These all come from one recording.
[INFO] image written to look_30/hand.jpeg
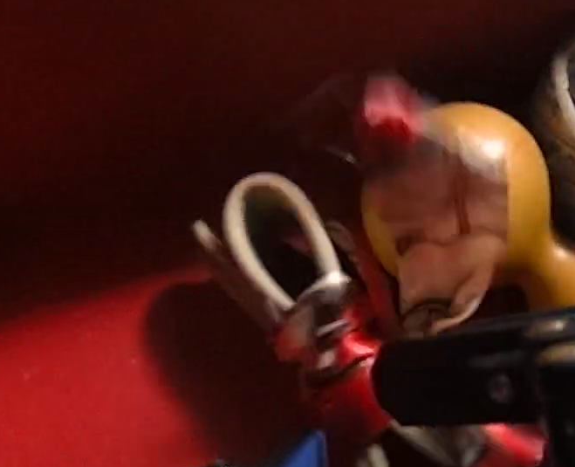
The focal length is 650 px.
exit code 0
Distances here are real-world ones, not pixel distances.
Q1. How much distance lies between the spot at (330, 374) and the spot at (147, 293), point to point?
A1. 8.3 centimeters.

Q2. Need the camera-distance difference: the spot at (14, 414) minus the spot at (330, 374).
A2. 4.2 centimeters.

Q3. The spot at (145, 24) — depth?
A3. 15.6 centimeters.

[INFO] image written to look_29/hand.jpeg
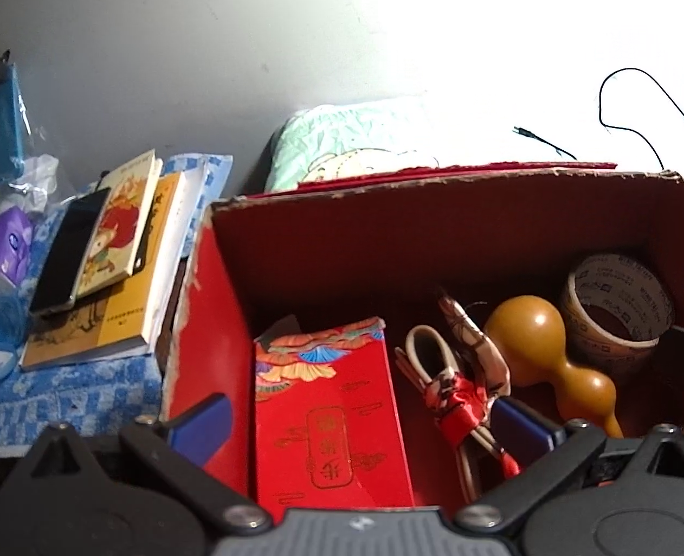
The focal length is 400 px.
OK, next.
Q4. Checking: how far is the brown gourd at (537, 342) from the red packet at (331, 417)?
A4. 12.9 centimeters.

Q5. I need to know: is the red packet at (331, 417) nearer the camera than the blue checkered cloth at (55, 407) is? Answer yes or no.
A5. Yes.

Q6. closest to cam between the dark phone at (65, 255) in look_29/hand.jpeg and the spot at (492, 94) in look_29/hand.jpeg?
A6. The dark phone at (65, 255) in look_29/hand.jpeg.

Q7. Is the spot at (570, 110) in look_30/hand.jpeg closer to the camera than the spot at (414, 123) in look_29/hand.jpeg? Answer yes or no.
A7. Yes.

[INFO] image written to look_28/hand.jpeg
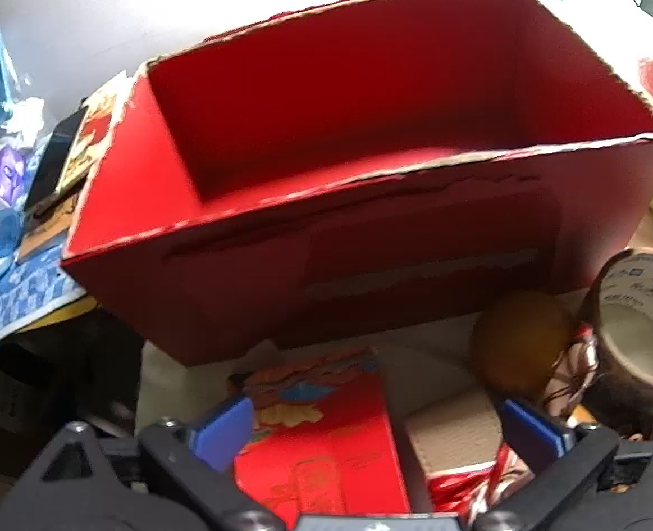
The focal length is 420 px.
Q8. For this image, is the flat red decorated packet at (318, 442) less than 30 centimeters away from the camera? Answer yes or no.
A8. Yes.

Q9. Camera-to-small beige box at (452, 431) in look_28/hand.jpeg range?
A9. 18.7 centimeters.

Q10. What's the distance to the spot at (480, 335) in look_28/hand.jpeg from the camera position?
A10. 19.8 centimeters.

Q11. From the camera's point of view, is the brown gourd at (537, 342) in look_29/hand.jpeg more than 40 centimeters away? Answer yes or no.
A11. No.

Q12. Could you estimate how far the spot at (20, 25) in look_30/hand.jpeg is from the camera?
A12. 14.2 centimeters.

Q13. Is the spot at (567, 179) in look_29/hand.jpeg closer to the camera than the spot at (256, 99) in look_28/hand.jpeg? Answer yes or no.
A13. Yes.

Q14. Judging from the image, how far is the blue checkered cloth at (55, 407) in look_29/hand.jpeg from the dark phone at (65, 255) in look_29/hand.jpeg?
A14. 16.8 centimeters.

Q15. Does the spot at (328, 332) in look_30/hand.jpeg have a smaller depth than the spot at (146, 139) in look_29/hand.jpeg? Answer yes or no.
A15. Yes.

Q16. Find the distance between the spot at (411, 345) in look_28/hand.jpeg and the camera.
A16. 24.7 centimeters.

